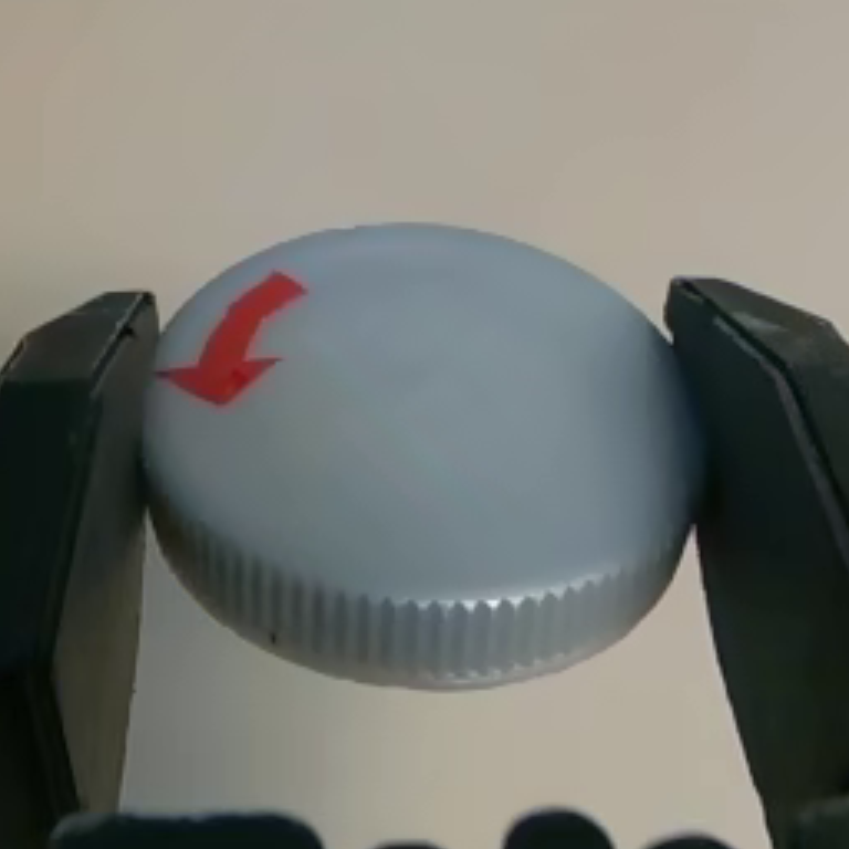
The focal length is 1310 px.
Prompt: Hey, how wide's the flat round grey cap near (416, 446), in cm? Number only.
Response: 4.8

